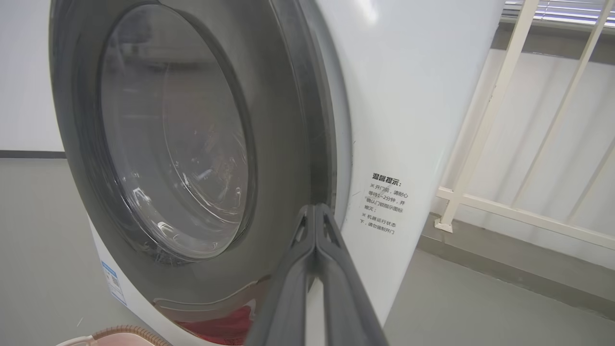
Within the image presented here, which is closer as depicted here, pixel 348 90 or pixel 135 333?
pixel 348 90

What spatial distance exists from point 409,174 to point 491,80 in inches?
40.16

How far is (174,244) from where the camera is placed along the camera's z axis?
348mm

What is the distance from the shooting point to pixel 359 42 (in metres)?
0.17

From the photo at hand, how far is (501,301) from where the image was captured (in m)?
0.77

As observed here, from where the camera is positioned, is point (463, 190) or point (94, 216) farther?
point (463, 190)

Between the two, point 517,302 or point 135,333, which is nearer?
point 135,333

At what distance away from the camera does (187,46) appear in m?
0.24

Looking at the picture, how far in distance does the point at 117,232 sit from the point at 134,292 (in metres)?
0.19

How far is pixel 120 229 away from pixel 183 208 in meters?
0.10

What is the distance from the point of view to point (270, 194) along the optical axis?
0.590ft

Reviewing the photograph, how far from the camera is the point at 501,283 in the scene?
2.808 ft

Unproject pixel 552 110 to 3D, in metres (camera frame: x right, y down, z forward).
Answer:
(0.910, -0.298, 0.826)

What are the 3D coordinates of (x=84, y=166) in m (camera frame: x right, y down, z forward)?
(-0.341, -0.038, 0.355)

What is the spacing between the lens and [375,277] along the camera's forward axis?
0.21 m

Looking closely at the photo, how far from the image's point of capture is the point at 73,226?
0.84 meters

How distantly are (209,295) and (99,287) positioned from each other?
0.59m

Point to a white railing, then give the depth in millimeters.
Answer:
(481, 119), 904 millimeters
